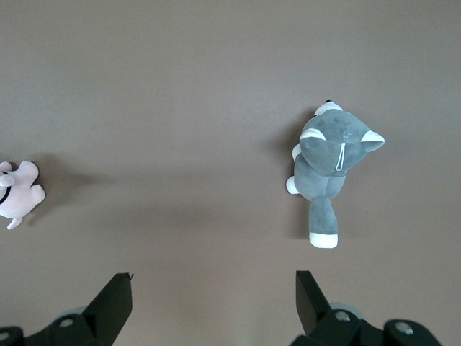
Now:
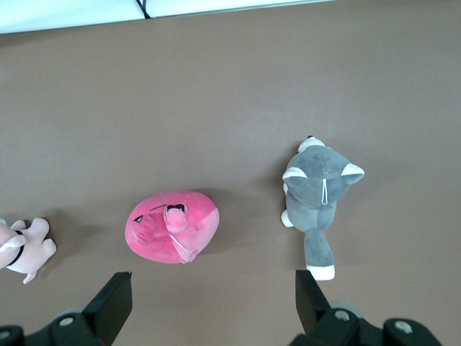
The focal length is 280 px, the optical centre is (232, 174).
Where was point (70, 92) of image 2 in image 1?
[70, 25]
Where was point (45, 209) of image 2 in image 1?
[34, 152]
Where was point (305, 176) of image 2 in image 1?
[323, 138]
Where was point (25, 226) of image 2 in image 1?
[11, 168]
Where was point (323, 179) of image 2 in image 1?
[342, 144]
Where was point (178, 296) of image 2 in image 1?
[172, 255]
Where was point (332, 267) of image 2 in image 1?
[336, 236]
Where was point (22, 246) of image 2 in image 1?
[9, 188]
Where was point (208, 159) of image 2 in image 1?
[217, 116]
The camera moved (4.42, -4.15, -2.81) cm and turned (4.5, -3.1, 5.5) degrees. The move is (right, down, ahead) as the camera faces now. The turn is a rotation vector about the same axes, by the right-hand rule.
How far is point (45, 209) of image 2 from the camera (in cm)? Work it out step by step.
Match in image 1: (34, 152)
Lens distortion: small
With the camera's turn undone = (34, 152) rotated by (-4.5, 3.1, -5.5) degrees = (56, 192)
Disparity in y = 192 - 209 = -17 px
Pixels from centre = 192 - 174 = 18 px
Depth = (focal length * move down - pixels from centre * move ahead) / disparity = (280 * (-4.15) - 18 * (-2.81)) / (-17) = (-1162 - (-50.58)) / (-17) = -1111.42 / (-17) = 65.4 cm
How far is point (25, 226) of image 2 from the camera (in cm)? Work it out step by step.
Match in image 1: (11, 168)
Lens distortion: small
With the camera's turn undone = (11, 168) rotated by (-4.5, 3.1, -5.5) degrees = (35, 210)
Disparity in y = 210 - 226 = -16 px
Pixels from centre = 210 - 174 = 36 px
Depth = (focal length * move down - pixels from centre * move ahead) / disparity = (280 * (-4.15) - 36 * (-2.81)) / (-16) = (-1162 - (-101.16)) / (-16) = -1060.84 / (-16) = 66.3 cm
